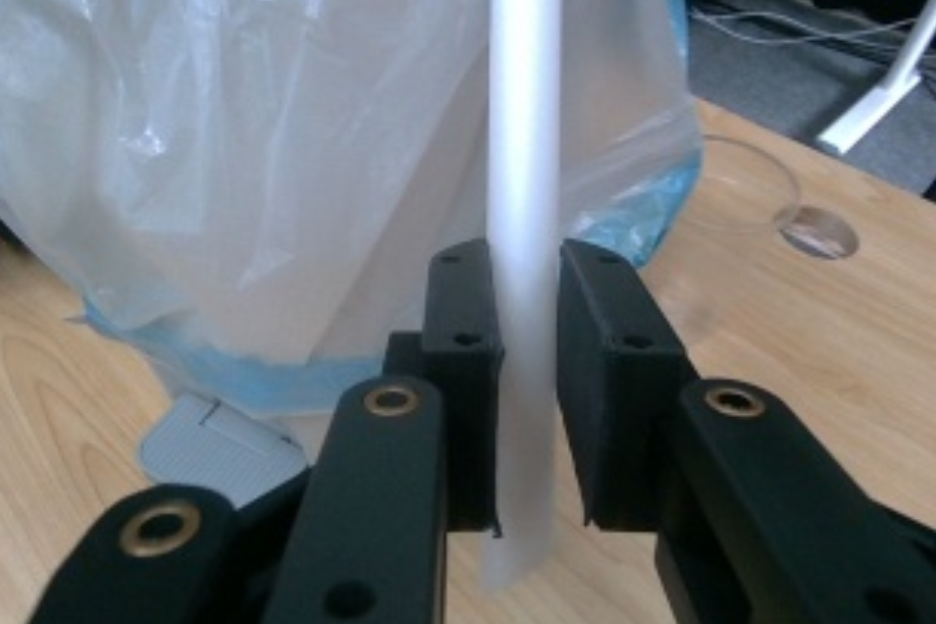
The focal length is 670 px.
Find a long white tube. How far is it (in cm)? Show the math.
Pixel: (518, 200)
Opposite edges: (490, 244), (557, 245)
Size in pixels = √((557 - 490)² + (245 - 244)²) = 67 px
True size ≈ 1.0 cm
Distance from the camera = focal length × true size / size in pixels = 670 × 1.0 / 67 = 10.0 cm
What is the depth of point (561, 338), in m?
0.097
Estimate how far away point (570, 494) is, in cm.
29.4
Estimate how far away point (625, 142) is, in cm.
20.0
